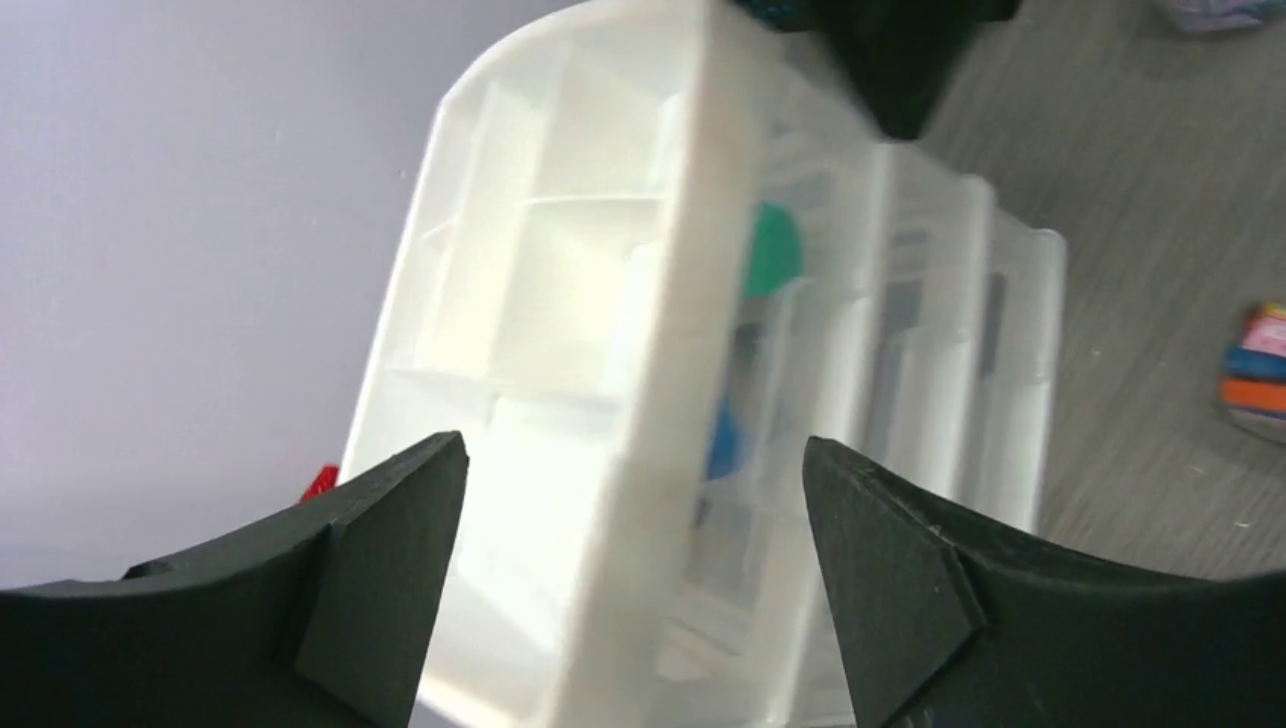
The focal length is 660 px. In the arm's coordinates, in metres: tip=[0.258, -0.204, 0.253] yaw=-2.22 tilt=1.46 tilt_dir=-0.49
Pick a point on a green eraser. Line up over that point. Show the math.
Green eraser: at (774, 266)
Spot straight below the gripper: (1099, 568)
Gap right in the image ≈ -0.012 m
Gap up in the image ≈ 0.090 m
Image right, in the arm's axes = (cos(yaw), sin(yaw)) = (cos(-2.22), sin(-2.22)) = (-0.605, -0.797)
Image up, in the arm's axes = (-sin(yaw), cos(yaw)) = (0.797, -0.605)
Move = gap right · image right + gap up · image up = -0.012 · (-0.605, -0.797) + 0.090 · (0.797, -0.605) = (0.079, -0.045) m
Goal = tip + move = (0.258, -0.204) + (0.079, -0.045) = (0.337, -0.249) m
Length of the move = √(0.079² + (-0.045)²) = 0.091 m
Lined up before moving (within 0.02 m)? 0.091 ≥ 0.02, so no
